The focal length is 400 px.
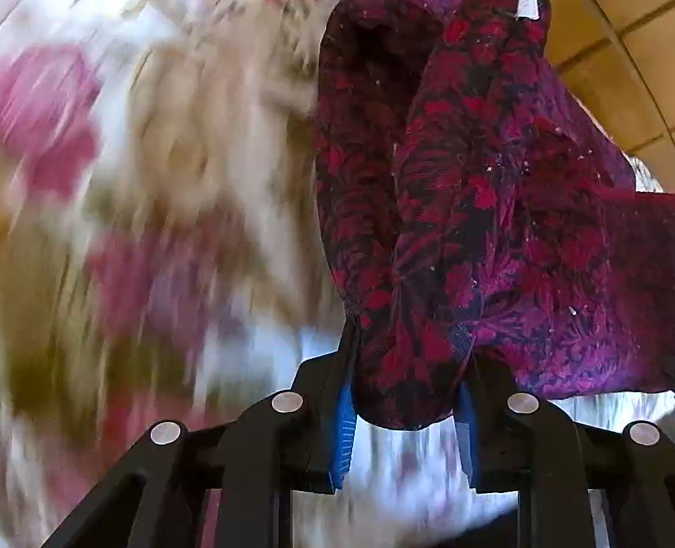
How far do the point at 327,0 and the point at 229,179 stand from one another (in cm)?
16.3

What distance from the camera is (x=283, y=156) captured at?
170mm

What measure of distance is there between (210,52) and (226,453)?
0.168 m

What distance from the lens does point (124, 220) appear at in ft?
0.417

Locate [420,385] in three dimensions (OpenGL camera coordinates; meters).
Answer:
(0.020, -0.028, -0.096)

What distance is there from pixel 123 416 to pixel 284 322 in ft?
0.226

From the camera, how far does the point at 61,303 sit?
0.352 ft

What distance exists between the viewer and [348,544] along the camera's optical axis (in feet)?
0.431

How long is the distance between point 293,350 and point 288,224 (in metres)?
0.050

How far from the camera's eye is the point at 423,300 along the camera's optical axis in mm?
100

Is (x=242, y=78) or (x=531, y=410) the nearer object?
(x=531, y=410)

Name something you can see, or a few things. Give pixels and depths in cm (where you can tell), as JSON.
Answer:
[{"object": "floral bedspread", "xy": [77, 118], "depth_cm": 12.0}, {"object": "small garment", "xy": [471, 198], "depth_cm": 10.2}, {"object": "white tag", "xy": [525, 4]}]

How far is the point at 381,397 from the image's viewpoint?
99mm

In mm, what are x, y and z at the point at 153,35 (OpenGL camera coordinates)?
(-87, 101, -145)

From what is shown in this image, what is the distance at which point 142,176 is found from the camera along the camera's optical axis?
0.135 m

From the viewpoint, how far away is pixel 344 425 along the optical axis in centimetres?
8.6

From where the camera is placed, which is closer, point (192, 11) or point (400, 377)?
point (400, 377)

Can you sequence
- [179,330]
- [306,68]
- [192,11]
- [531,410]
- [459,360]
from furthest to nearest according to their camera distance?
1. [306,68]
2. [192,11]
3. [179,330]
4. [459,360]
5. [531,410]
